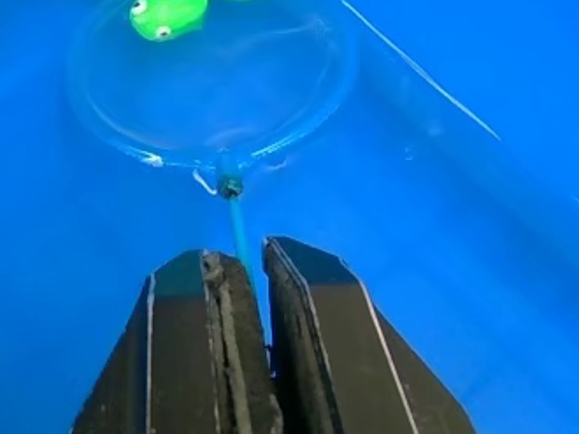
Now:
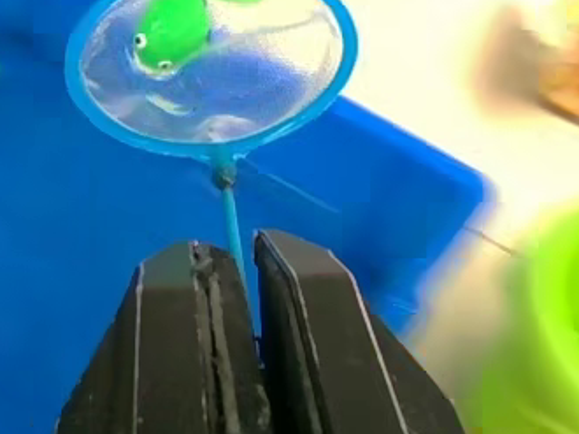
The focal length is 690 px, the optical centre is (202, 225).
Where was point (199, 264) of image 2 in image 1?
on the gripper
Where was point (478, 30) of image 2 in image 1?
out of view
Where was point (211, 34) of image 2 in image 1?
moved
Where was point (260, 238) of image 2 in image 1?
on the gripper
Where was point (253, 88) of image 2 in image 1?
moved
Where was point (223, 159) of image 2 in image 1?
moved
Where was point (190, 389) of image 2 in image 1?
on the gripper
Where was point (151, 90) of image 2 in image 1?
moved
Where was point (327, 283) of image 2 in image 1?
on the gripper
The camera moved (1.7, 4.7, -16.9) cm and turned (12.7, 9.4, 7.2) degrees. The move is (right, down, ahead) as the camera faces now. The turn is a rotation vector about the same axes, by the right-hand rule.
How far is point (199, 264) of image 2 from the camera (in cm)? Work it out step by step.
Match in image 1: it moves with the camera, so can't triangulate
Estimated depth ≈ 7.9 cm
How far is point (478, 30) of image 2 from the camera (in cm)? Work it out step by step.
Match in image 1: out of view, so can't triangulate
Estimated depth ≈ 40.9 cm
